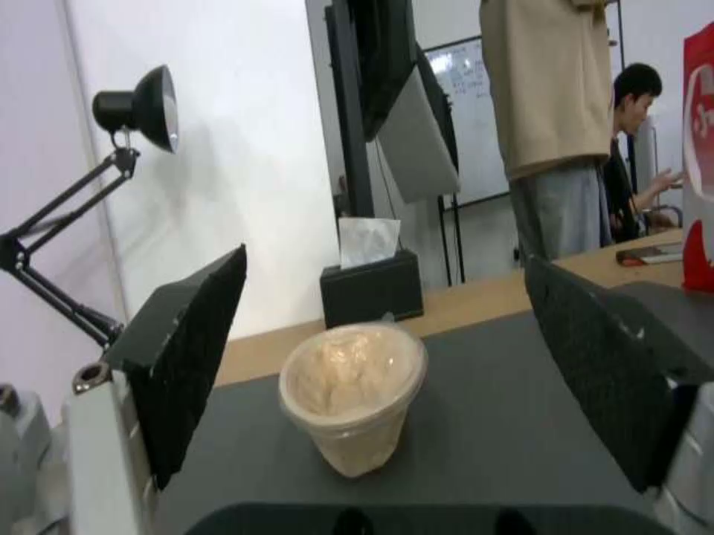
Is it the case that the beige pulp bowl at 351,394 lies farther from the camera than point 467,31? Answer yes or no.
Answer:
No
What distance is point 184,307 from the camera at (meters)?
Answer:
0.091 m
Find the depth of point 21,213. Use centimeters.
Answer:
81.9 cm
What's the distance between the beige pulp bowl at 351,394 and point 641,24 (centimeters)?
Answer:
379.7 cm
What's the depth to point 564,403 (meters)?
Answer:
0.368 m
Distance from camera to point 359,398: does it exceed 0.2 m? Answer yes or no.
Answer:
Yes
